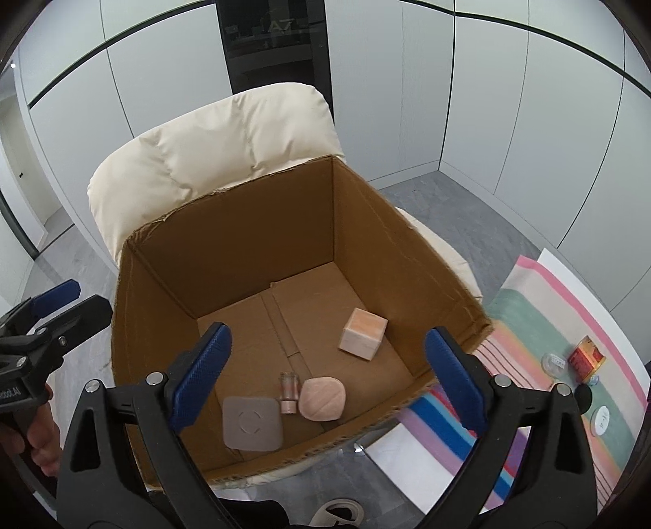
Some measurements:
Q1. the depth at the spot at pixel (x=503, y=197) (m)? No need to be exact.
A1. Measured from the camera, the spot at pixel (x=503, y=197) is 1.07 metres away.

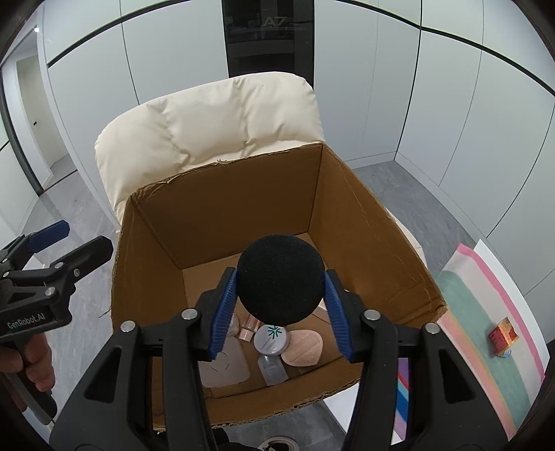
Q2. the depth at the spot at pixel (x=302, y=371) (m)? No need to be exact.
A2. Measured from the camera, the spot at pixel (x=302, y=371) is 0.27 metres away.

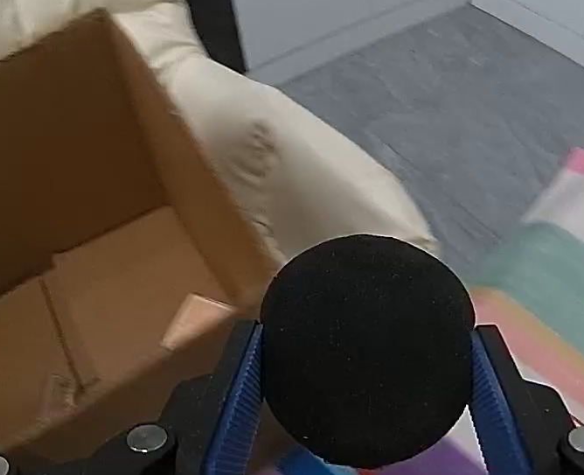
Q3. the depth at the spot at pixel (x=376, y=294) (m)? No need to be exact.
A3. Measured from the camera, the spot at pixel (x=376, y=294) is 0.12 metres away.

